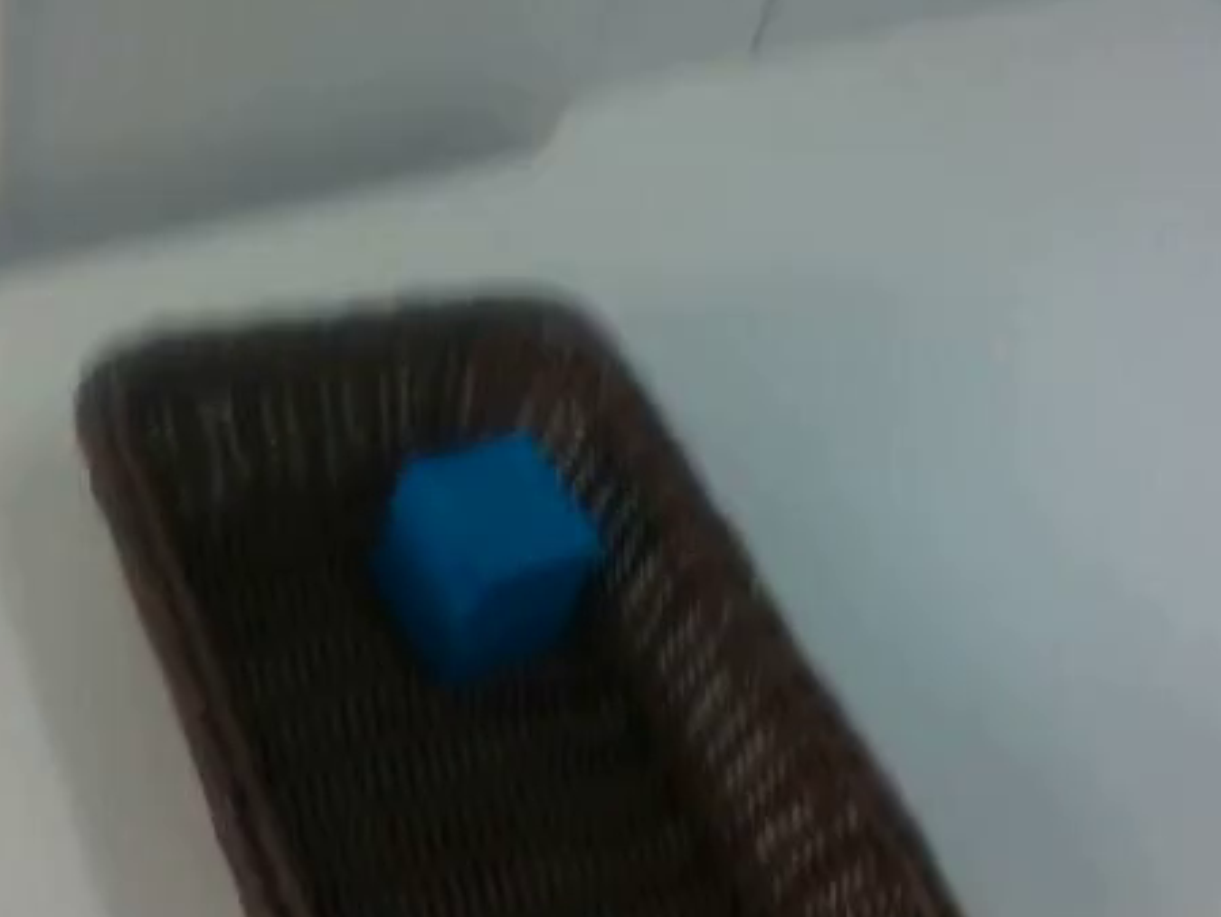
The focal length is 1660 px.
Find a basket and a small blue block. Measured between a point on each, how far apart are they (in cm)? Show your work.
Basket: pixel (647, 823), depth ≈ 52.8 cm
Small blue block: pixel (489, 552), depth ≈ 51.1 cm
Gap in the image plane ≈ 9.9 cm
Depth gap = 52.8 − 51.1 = 1.7 cm
Total distance = √(gap in the image plane² + depth gap²) = √(9.9² + 1.7²) = 10.0 cm
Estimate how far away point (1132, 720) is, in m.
0.612
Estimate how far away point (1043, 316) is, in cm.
75.6
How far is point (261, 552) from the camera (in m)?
0.566
